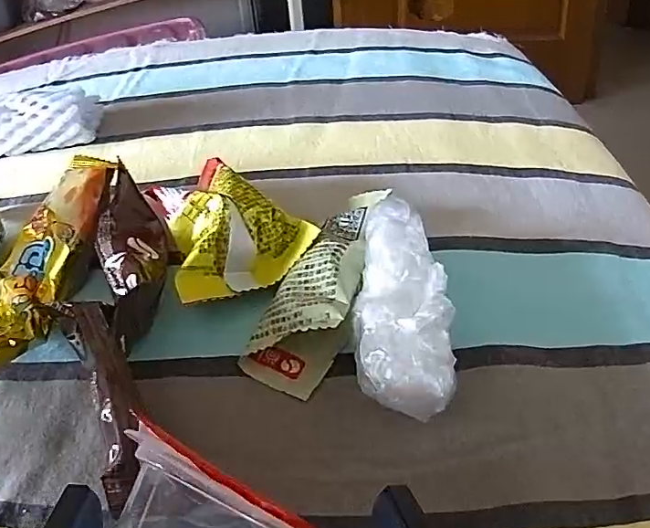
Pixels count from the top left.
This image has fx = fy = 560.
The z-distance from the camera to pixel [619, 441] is 13.8 cm.
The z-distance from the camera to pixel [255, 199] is 18.8 cm.
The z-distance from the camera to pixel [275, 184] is 23.3 cm.
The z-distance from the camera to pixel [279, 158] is 25.0 cm.
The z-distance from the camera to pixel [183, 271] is 17.0 cm.
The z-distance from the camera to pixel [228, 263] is 17.6 cm.
